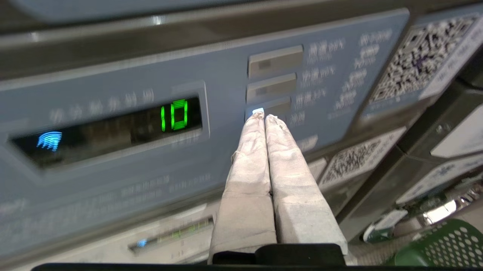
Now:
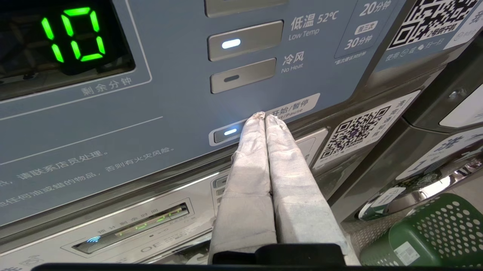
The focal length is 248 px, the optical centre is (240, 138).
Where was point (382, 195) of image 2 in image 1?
[385, 218]
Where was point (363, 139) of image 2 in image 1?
[360, 167]
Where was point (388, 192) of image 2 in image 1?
[391, 216]
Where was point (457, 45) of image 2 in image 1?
[430, 96]
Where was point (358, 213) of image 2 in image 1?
[362, 235]
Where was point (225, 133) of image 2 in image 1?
hidden
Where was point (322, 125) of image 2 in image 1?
[321, 156]
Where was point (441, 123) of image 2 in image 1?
[432, 153]
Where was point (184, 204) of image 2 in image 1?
[211, 217]
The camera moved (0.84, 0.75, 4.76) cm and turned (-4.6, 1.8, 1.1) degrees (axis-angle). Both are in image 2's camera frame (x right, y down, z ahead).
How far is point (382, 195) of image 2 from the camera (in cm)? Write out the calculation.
Same point in image 1: (385, 218)
Lens distortion: small
Corrected for the turn = (385, 218) rotated by (4.6, -1.8, -1.1) degrees = (373, 193)
Disparity in x = 373 - 382 = -9 px, too small to triangulate
Depth by eye ~ 49.0 cm
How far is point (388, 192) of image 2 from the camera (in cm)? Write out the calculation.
Same point in image 1: (391, 216)
Lens distortion: small
Corrected for the turn = (391, 216) rotated by (4.6, -1.8, -1.1) degrees = (379, 191)
Disparity in x = 379 - 388 = -9 px, too small to triangulate
Depth by eye ~ 48.5 cm
